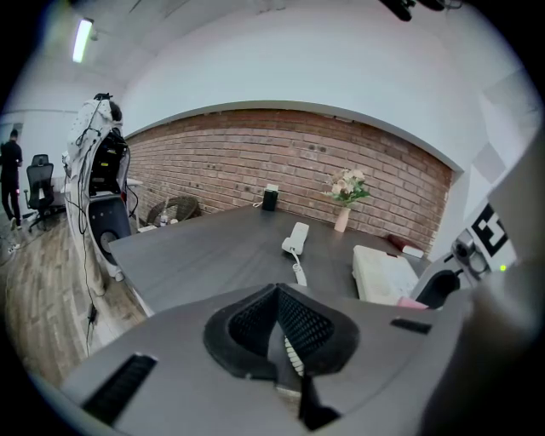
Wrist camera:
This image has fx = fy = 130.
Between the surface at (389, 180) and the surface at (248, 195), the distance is 0.97 meters.
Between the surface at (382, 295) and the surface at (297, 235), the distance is 0.28 meters.
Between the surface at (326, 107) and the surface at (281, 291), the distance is 0.88 meters.
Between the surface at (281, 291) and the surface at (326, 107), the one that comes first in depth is the surface at (281, 291).
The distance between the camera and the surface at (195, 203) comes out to 0.95 meters.
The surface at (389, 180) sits 0.64 meters from the camera.
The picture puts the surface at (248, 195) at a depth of 0.92 meters.
